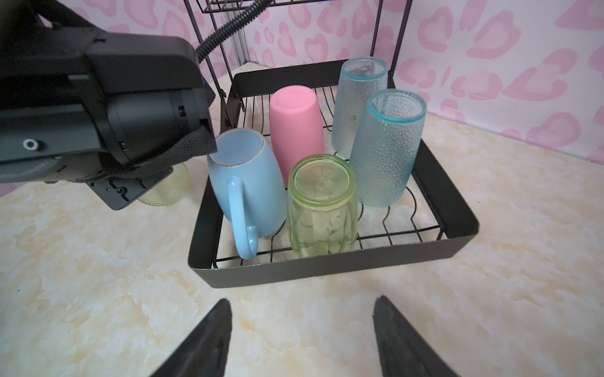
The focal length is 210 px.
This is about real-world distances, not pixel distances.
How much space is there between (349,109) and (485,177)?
238mm

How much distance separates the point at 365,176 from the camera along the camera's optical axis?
9.99 inches

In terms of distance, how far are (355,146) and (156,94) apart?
20.1 centimetres

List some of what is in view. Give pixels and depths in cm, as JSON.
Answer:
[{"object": "dish rack", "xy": [326, 265], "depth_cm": 21.3}]

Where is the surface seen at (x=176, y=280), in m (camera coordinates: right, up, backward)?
(-0.156, -0.107, -0.265)

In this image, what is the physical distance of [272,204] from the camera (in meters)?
0.24

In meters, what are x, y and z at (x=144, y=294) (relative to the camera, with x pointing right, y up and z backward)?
(-0.190, -0.120, -0.257)

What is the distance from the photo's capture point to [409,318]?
0.22m

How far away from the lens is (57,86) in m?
0.11

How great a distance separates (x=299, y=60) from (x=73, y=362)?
677mm

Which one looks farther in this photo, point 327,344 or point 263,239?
point 263,239

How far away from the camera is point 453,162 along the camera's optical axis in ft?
1.14

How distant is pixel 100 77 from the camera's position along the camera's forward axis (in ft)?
0.35

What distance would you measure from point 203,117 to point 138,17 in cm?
58.0

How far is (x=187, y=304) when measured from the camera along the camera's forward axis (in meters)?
0.25

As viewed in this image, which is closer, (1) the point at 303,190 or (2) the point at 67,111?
(2) the point at 67,111

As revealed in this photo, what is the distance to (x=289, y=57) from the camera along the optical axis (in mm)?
612
